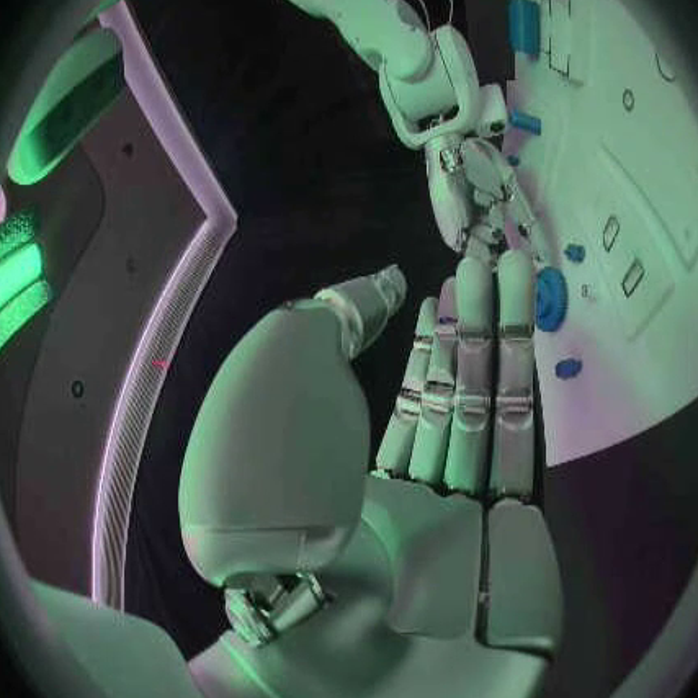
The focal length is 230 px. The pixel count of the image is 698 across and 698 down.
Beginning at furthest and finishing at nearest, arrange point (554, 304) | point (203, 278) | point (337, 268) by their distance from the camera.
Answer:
point (203, 278), point (337, 268), point (554, 304)

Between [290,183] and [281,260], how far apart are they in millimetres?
447

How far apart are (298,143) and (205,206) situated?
73.7 cm

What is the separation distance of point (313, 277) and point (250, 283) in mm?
387

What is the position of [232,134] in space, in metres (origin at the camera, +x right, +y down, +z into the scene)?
(-0.713, -1.013, 0.991)

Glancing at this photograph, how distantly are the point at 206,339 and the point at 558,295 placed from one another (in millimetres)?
1344

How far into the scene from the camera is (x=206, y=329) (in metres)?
1.099

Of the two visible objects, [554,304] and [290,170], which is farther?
[290,170]

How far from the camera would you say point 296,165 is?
1.062m

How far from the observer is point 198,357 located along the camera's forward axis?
1.053m

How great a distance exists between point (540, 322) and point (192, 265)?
5.319 ft

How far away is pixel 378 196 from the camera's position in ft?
3.037

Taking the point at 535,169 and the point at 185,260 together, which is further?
the point at 185,260

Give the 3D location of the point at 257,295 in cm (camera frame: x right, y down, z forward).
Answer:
(-44.2, -20.6, 101.2)

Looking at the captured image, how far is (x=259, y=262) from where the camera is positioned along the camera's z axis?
109.7cm

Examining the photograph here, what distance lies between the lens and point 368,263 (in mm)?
822

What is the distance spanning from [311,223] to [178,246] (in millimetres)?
894

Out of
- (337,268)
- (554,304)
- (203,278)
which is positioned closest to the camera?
(554,304)

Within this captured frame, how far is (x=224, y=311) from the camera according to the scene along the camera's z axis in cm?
107.9

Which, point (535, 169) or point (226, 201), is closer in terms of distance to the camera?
point (535, 169)

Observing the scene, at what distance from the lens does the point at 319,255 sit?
3.070 feet

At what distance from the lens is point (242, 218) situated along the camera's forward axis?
138.1 cm

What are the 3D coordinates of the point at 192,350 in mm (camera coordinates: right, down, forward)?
(-898, 8, 1096)
